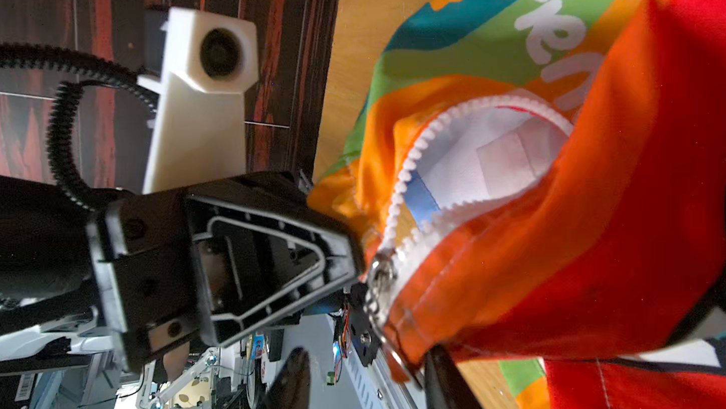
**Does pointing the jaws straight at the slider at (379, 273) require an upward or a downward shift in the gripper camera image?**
Up

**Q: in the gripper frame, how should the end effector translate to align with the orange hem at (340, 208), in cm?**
Left: 0.6 cm and up: 2.0 cm

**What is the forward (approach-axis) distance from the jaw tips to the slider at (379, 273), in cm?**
2.1 cm

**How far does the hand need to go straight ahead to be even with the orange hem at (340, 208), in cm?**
4.3 cm

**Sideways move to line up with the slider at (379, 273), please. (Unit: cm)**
Right: 0.7 cm

